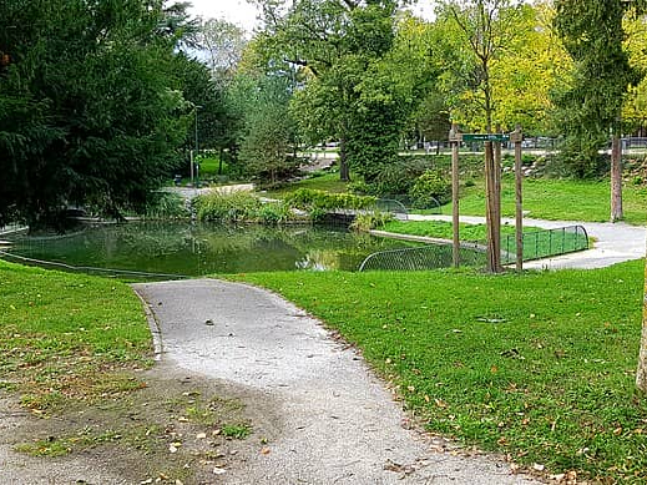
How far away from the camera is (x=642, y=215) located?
95.3 ft

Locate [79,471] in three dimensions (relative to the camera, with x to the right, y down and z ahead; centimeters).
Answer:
(-143, 134, 458)

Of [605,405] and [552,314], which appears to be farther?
[552,314]

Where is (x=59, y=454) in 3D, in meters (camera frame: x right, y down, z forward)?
(-1.63, 1.31, 4.84)

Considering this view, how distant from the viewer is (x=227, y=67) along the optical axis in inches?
3109

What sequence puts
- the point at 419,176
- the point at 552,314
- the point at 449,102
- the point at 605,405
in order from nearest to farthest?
the point at 605,405
the point at 552,314
the point at 449,102
the point at 419,176

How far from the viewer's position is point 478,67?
31.9 metres

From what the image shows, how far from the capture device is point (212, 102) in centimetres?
5077

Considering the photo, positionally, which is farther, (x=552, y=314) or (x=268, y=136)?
(x=268, y=136)

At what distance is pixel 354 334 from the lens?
8.12 m

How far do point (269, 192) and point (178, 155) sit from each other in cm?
2723

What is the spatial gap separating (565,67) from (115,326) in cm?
2583

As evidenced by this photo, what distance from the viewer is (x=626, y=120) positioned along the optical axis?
27.4 meters

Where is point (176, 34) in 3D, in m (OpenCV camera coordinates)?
(-3.12, -4.41, 16.60)

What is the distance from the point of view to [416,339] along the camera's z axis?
7.64 m

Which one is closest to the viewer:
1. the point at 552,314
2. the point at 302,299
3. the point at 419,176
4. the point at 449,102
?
the point at 552,314

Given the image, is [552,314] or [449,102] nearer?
[552,314]

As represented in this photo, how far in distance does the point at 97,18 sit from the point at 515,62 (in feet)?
61.6

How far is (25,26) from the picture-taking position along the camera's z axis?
14591mm

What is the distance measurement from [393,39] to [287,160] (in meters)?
10.2

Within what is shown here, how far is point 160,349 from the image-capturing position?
764cm

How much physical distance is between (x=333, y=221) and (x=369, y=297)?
78.8 feet

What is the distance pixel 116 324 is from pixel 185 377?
2.32 m
